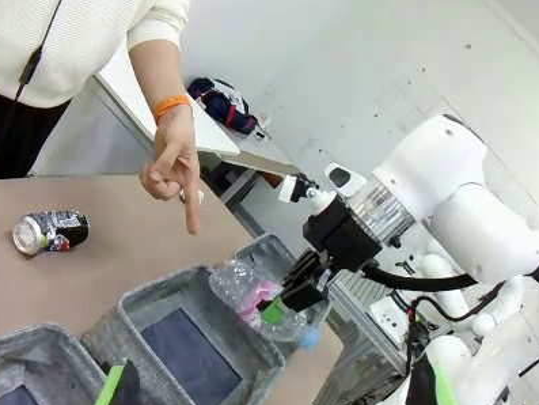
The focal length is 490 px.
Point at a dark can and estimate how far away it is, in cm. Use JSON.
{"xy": [42, 230], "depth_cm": 62.1}
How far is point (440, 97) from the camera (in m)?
3.43
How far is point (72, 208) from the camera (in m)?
0.78
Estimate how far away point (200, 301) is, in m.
0.82
